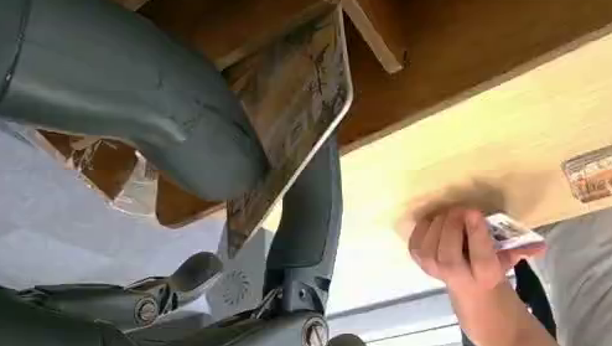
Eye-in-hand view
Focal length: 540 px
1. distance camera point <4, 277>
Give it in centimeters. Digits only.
252.3
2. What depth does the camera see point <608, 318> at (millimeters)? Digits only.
782
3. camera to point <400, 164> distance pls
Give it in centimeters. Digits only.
42.8
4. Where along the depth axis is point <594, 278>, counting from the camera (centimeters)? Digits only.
81.9
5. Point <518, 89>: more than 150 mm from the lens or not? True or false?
true
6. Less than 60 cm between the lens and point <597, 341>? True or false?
false
